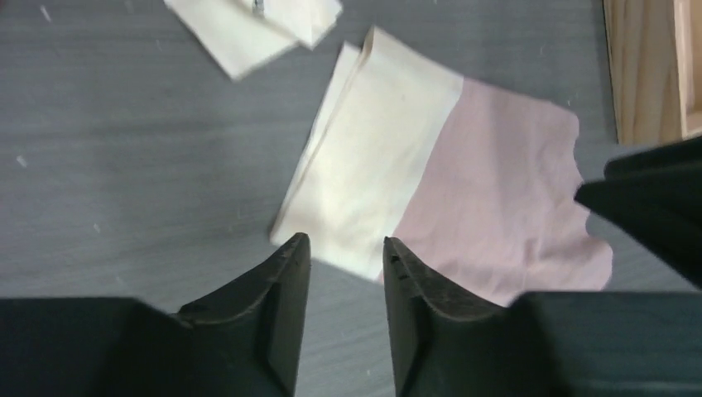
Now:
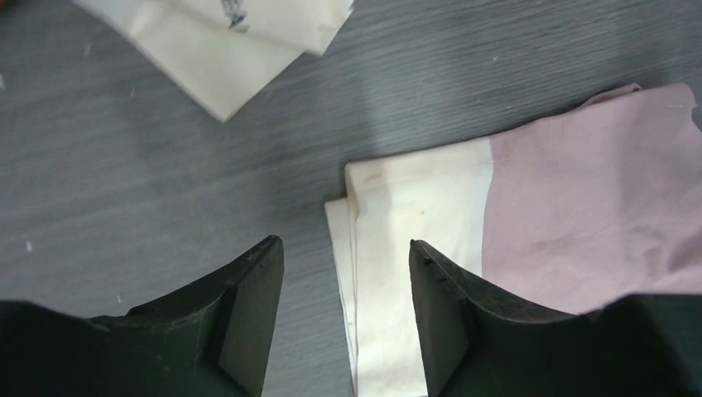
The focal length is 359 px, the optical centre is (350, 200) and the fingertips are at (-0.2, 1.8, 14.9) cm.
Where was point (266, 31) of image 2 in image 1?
[277, 19]
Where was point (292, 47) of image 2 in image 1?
[293, 38]
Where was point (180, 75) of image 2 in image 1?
[203, 36]
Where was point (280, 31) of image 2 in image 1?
[286, 21]
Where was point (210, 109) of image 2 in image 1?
[226, 66]
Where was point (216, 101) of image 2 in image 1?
[230, 62]
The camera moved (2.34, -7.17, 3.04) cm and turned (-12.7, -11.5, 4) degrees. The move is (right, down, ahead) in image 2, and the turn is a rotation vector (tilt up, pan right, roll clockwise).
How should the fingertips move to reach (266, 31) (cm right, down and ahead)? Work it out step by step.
Same point in image 1: (277, 19)
Lens distortion: small
With the camera's turn undone = (277, 19) rotated by (12.7, 11.5, -4) degrees = (328, -85)
Shift in y = -85 - 31 = -116 px
Pixels from centre = -85 - 200 = -285 px
Depth = (focal length * move down - pixels from centre * move ahead) / shift = (359 * (-7.17) - (-285) * 3.04) / (-116) = (-2574.03 - (-866.4)) / (-116) = -1707.63 / (-116) = 14.7 cm
Right of the camera = (x - centre x) * depth / focal length = (266 - 350) * 14.7 / 359 = -3.4 cm
Down from the camera = (y - centre y) * depth / focal length = (31 - 200) * 14.7 / 359 = -6.9 cm
Offset = (right, down, depth) - fingertips = (-3.4, -6.9, 14.7) - (-0.2, 1.8, 14.9) = (-3.2, -8.7, -0.2) cm
Is that point where the fingertips would close? no
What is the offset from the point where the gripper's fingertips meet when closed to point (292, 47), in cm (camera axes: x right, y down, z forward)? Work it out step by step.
Same point in image 1: (293, 38)
Lens distortion: small
With the camera's turn undone = (293, 38) rotated by (12.7, 11.5, -4) degrees = (347, -64)
Shift in y = -64 - 47 = -111 px
Pixels from centre = -64 - 200 = -264 px
Depth = (focal length * move down - pixels from centre * move ahead) / shift = (359 * (-7.17) - (-264) * 3.04) / (-111) = (-2574.03 - (-802.56)) / (-111) = -1771.47 / (-111) = 16.0 cm
Right of the camera = (x - centre x) * depth / focal length = (292 - 350) * 16.0 / 359 = -2.6 cm
Down from the camera = (y - centre y) * depth / focal length = (47 - 200) * 16.0 / 359 = -6.8 cm
Offset = (right, down, depth) - fingertips = (-2.6, -6.8, 16.0) - (-0.2, 1.8, 14.9) = (-2.4, -8.6, 1.1) cm
Is that point where the fingertips would close? no
